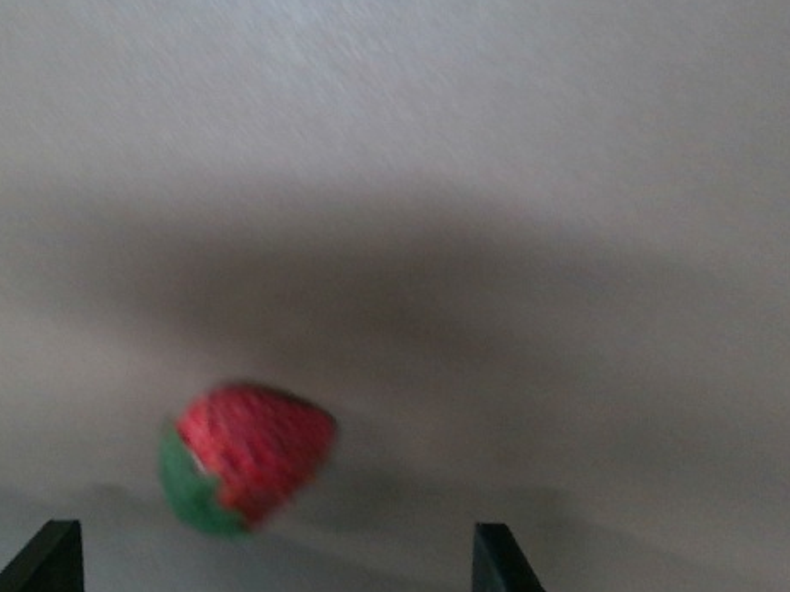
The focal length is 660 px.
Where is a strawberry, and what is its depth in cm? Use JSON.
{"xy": [244, 446], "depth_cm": 14.2}
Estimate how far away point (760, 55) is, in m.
0.14
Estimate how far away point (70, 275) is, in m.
0.15
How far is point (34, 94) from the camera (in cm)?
14.1
